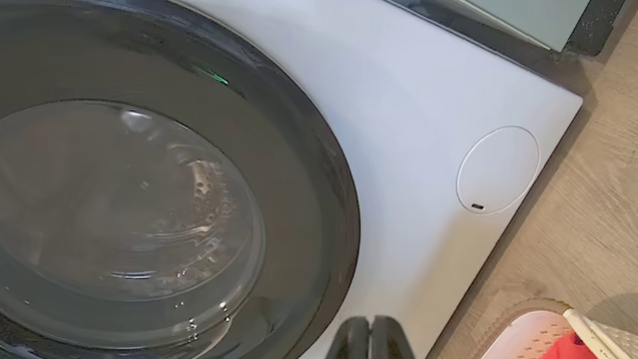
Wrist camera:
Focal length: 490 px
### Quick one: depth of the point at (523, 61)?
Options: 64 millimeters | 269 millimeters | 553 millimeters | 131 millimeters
553 millimeters

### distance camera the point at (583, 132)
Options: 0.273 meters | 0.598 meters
0.598 meters

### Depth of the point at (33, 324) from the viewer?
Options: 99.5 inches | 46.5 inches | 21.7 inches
21.7 inches

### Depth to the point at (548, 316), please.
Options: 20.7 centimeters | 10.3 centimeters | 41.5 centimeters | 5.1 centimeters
41.5 centimeters

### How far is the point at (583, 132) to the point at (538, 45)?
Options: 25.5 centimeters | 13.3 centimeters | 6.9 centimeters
13.3 centimeters

